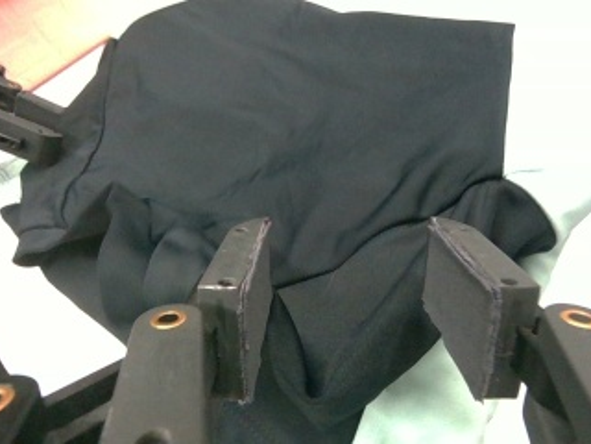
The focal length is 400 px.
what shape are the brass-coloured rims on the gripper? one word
Round

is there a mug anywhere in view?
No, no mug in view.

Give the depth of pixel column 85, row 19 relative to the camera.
38.9 cm.

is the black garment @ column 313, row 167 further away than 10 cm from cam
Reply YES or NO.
YES.

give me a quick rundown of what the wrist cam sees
A large piece of black fabric lies crumpled on a white surface, with pale green fabric partly visible beneath it on the right. Two dark gripper fingers reach in from the bottom, and another dark mechanical part shows at the left edge. A reddish-orange surface is visible in the top left corner.

